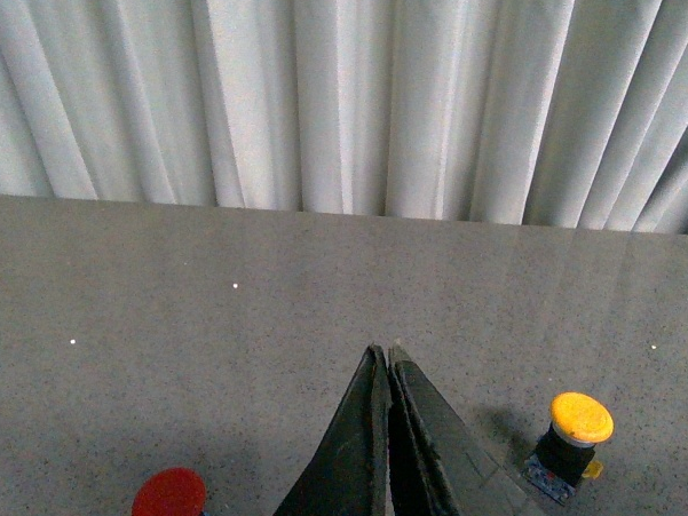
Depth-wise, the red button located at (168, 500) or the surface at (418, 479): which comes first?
The closer one is the surface at (418, 479).

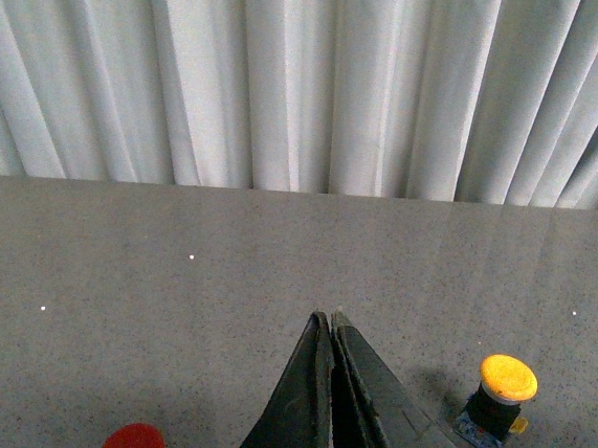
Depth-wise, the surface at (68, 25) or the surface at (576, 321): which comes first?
The closer one is the surface at (576, 321).

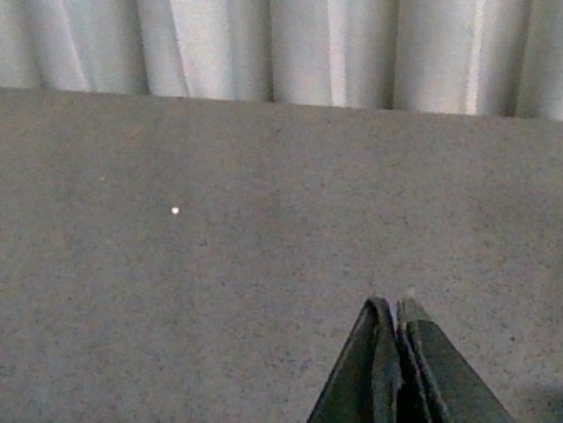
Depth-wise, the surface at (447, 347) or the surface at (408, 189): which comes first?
The closer one is the surface at (447, 347).

